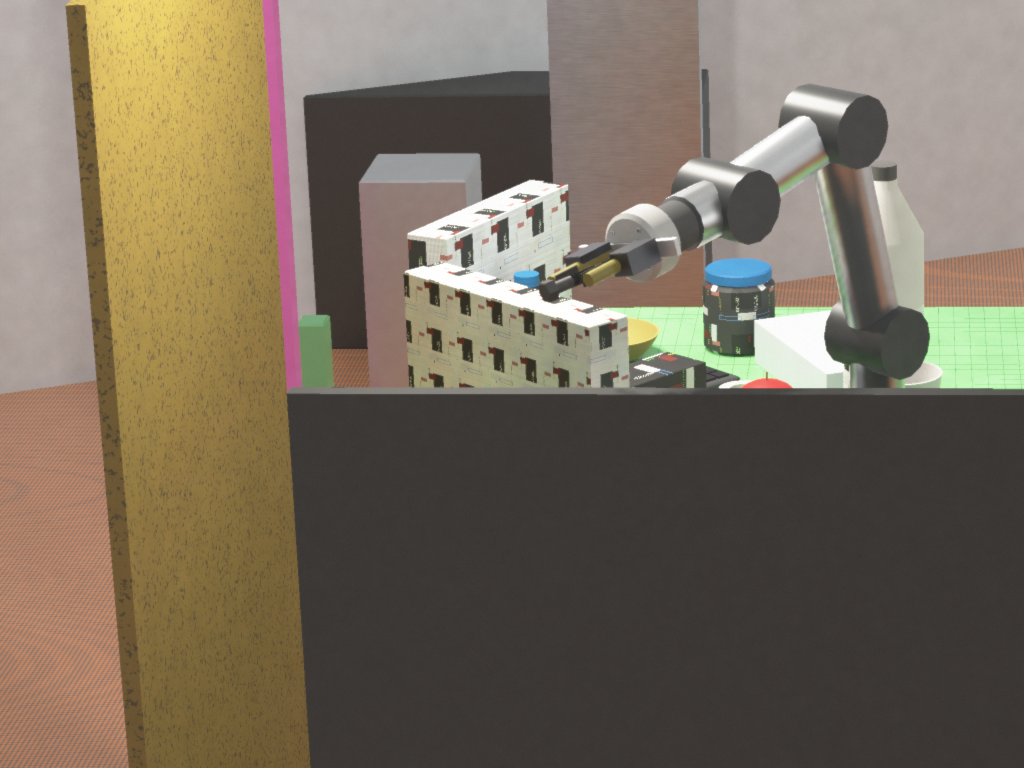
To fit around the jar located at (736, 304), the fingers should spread 0.08 metres.
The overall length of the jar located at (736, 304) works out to 0.12 metres.
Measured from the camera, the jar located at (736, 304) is 3.81 metres away.
